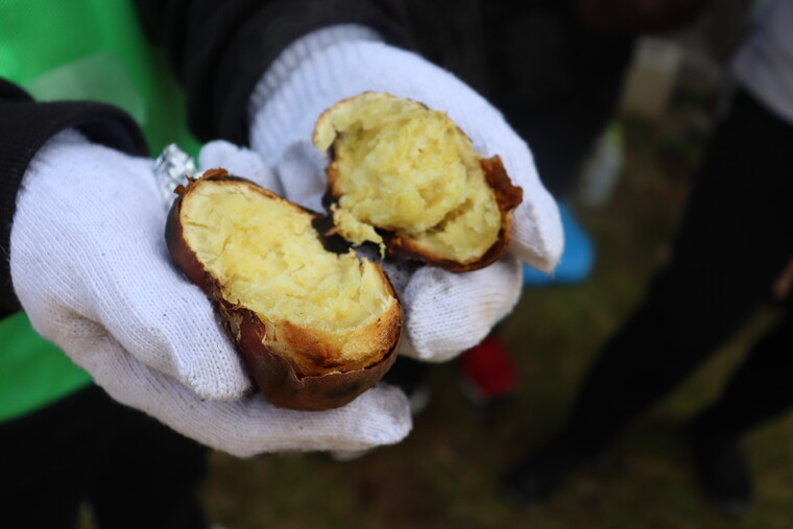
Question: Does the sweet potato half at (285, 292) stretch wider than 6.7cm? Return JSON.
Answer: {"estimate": false}

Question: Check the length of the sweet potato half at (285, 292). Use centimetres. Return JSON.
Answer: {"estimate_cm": 9.5}

